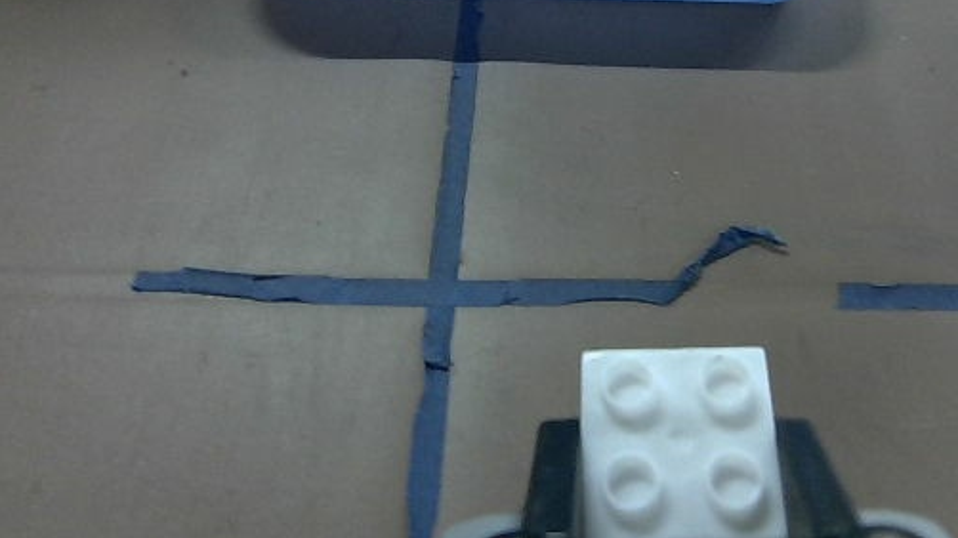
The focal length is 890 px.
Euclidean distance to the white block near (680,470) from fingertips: 2 cm
